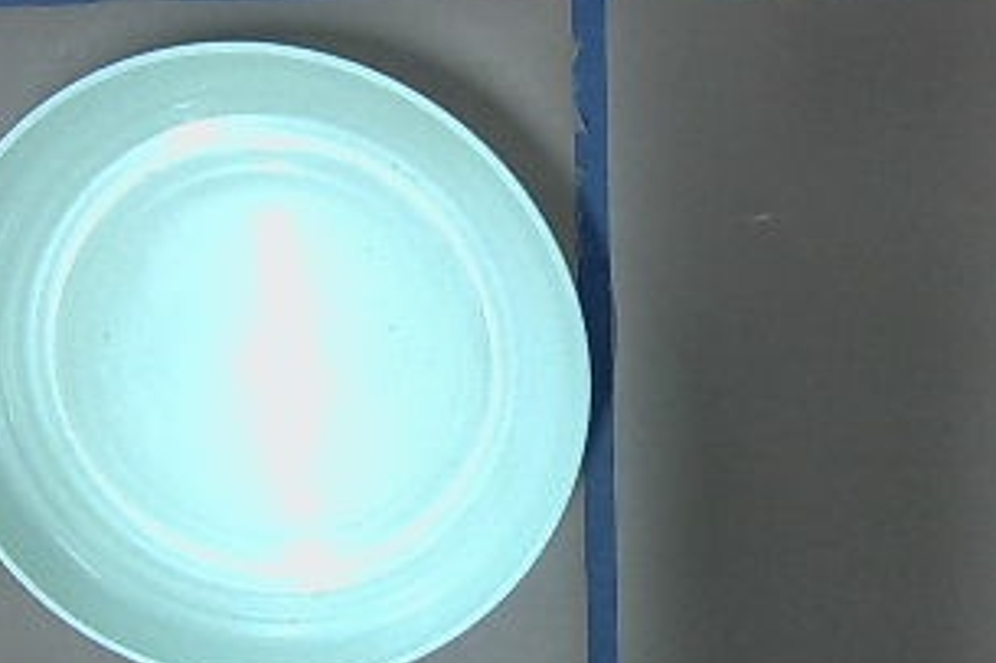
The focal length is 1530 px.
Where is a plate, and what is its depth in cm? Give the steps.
Pixel: (259, 351)
Opposite edges: (16, 127), (492, 603)
Span in the image = sqrt((492 - 16)^2 + (603 - 127)^2) = 673 px
True span: about 19.9 cm
Depth = focal length * true span / span in the image = 1530 * 19.9 / 673 = 45.2 cm
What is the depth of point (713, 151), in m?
0.454
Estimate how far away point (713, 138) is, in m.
0.453
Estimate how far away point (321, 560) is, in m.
0.485
